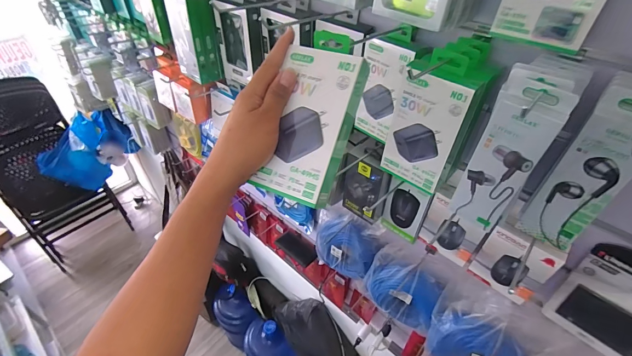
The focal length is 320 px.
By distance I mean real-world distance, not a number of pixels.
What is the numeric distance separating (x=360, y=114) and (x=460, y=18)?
0.225 metres

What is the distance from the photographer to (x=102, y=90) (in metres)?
1.411

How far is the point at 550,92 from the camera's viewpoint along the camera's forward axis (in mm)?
304

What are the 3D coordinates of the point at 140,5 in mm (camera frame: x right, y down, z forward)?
(-476, -467, 861)

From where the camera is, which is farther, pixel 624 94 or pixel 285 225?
pixel 285 225

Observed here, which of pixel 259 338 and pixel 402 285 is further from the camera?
pixel 259 338

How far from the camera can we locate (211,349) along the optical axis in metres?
1.690

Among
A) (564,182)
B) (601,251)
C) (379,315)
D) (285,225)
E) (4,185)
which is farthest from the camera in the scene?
(4,185)

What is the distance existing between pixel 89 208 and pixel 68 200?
15.6cm

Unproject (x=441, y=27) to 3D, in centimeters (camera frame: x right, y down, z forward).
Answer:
(13.7, -16.5, 34.8)

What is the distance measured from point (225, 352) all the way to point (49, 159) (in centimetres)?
145.4

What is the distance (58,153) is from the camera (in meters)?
1.797

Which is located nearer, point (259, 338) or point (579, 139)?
point (579, 139)

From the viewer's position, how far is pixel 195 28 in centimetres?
61.7

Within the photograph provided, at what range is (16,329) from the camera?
53.47 inches

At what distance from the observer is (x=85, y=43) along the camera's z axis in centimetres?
136.0

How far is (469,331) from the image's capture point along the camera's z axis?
61.2 centimetres

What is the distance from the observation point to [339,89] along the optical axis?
33.4cm

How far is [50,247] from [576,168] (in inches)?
103.02

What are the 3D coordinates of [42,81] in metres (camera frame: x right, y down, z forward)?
(-1.582, -0.559, 1.836)

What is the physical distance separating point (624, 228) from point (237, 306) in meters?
1.489

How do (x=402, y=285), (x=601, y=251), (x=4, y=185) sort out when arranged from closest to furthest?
(x=601, y=251), (x=402, y=285), (x=4, y=185)

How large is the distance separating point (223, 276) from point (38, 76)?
5.305 ft
